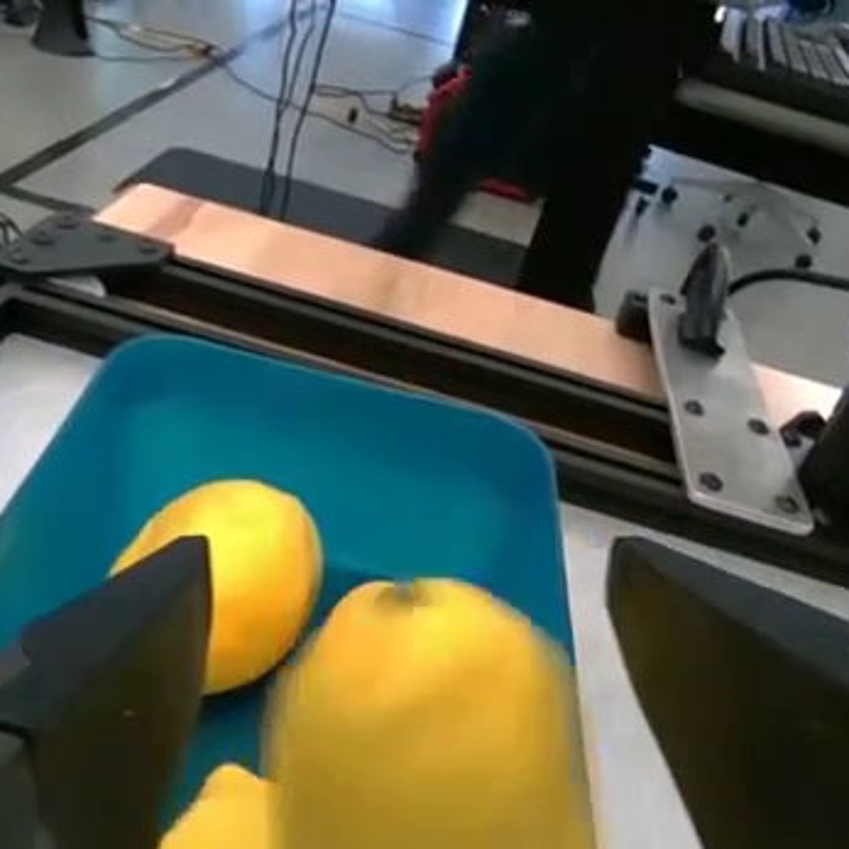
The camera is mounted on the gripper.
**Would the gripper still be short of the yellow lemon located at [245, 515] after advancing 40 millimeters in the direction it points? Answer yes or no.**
yes

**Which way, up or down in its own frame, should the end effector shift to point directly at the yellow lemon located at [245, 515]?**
down

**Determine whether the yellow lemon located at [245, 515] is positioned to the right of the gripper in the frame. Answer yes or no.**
no

